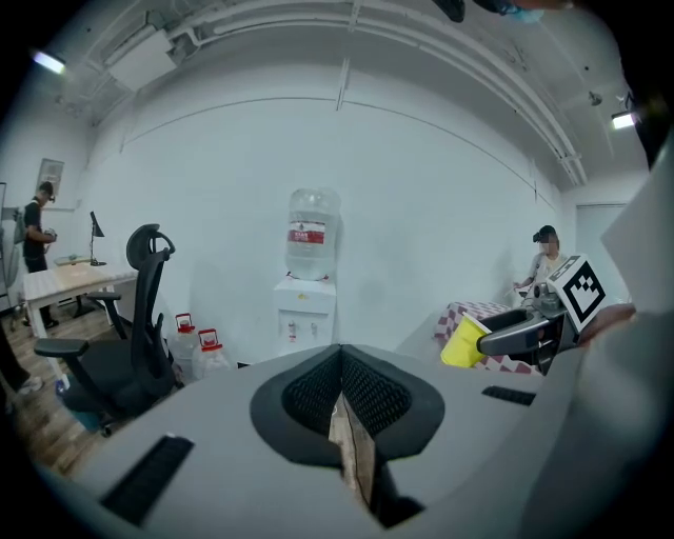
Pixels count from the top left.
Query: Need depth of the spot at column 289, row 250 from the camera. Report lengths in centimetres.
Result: Around 74.5 centimetres
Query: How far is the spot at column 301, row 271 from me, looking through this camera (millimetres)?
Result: Around 765 millimetres
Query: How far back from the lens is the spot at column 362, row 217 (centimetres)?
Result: Around 95.3 centimetres
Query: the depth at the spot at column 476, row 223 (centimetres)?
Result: Around 101.9 centimetres
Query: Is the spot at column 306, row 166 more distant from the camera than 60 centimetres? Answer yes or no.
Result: Yes
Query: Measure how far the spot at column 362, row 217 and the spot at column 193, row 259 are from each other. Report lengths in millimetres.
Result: Around 1193 millimetres
